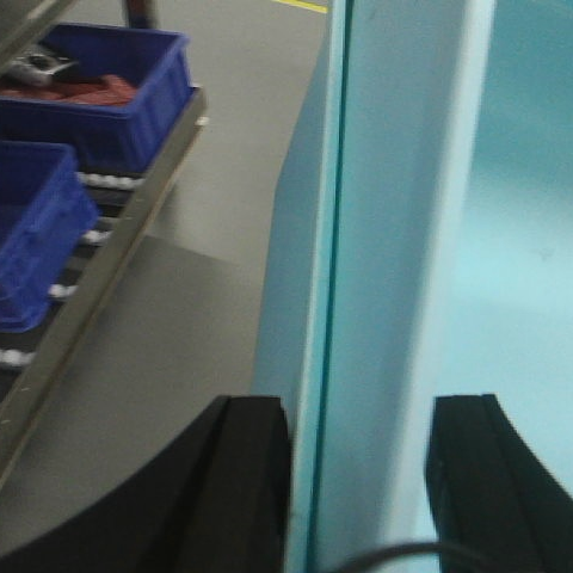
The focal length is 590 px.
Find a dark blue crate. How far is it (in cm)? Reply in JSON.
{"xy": [39, 209], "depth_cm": 93.1}
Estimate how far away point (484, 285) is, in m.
0.222
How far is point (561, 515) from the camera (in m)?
0.075
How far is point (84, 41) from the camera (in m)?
1.381
